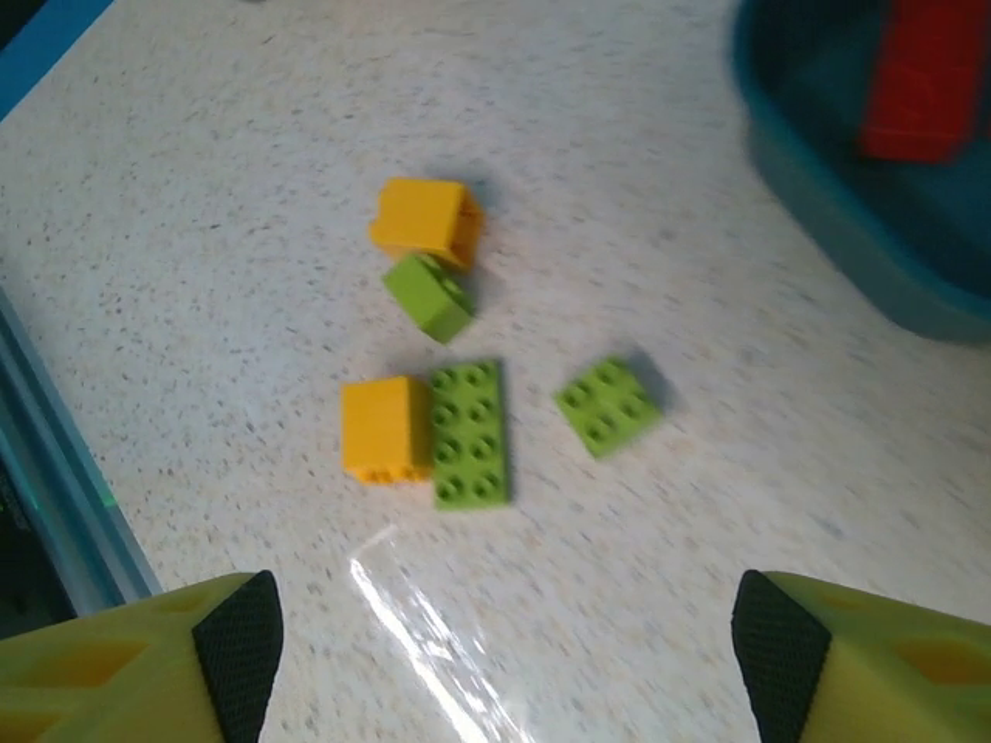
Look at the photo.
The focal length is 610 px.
Operator: To get to the square green brick at pixel x=607, y=406 in this view, which way must the small green brick at pixel x=429, y=296 slide, left or right?
Robot: right
Operator: can you tell me if the small green brick at pixel x=429, y=296 is down or up from the oblong green brick at pixel x=469, y=434 in the picture?
Robot: up
Operator: From this view, does the small green brick at pixel x=429, y=296 appear narrower than 11 mm?
Robot: No.
